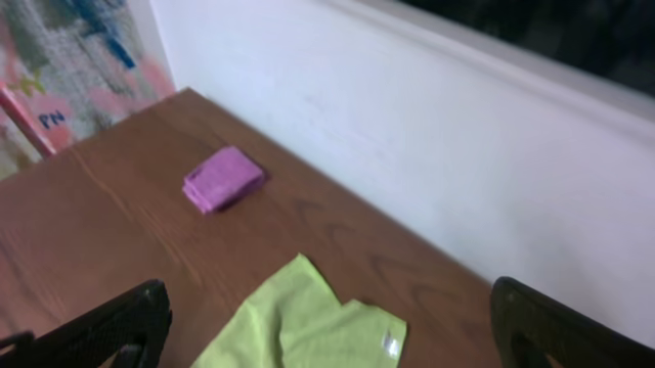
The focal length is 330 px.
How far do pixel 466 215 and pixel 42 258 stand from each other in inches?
30.85

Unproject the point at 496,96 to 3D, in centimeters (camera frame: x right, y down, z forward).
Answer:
(23.9, -12.0, 45.8)

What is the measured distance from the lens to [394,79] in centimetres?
55.1

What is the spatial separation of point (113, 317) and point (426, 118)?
54.4cm

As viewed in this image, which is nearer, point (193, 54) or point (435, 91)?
point (435, 91)

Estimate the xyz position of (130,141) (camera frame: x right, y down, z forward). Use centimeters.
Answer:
(-47.9, -10.1, 81.6)

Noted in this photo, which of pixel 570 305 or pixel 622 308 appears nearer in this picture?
pixel 622 308

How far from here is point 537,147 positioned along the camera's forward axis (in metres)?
0.458

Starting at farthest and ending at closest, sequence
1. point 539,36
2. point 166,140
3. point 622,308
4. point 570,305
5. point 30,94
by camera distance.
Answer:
point 30,94
point 166,140
point 570,305
point 622,308
point 539,36

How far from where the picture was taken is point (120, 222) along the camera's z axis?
66.8cm

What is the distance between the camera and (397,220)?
2.385 ft

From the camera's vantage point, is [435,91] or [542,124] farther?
[435,91]

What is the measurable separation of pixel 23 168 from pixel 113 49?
43.3 cm

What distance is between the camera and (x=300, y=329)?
55.7cm

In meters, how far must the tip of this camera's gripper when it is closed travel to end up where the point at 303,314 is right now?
0.518

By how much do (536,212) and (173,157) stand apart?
2.463ft

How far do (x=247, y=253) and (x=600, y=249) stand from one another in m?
0.576

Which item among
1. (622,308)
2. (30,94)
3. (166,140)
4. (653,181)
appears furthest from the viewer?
(30,94)

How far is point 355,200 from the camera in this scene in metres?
0.742

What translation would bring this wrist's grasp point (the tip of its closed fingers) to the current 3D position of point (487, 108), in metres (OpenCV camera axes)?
(0.235, -0.141, 0.381)

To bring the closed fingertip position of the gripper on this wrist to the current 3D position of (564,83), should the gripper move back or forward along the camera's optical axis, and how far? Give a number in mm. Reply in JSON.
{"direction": "forward", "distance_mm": 311}

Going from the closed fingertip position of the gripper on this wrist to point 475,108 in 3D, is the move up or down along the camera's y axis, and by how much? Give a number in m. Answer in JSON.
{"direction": "up", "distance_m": 0.144}

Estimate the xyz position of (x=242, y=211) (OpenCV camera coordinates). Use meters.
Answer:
(-0.174, 0.061, 0.704)

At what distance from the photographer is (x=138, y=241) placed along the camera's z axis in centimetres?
64.2

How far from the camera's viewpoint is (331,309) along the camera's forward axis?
1.913 feet

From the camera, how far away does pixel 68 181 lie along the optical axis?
2.376ft

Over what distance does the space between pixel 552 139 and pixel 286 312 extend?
48.6 centimetres
